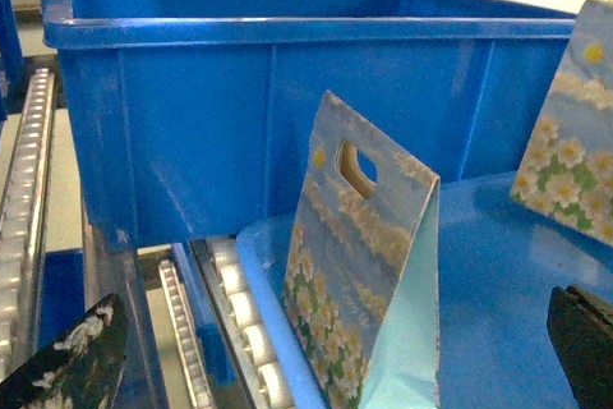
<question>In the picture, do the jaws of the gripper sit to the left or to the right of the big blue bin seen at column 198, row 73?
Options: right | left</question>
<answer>right</answer>
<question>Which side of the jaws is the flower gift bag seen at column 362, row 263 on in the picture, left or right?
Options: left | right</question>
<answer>right</answer>
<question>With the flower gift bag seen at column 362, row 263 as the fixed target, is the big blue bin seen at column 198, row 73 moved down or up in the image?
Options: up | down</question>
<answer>down</answer>
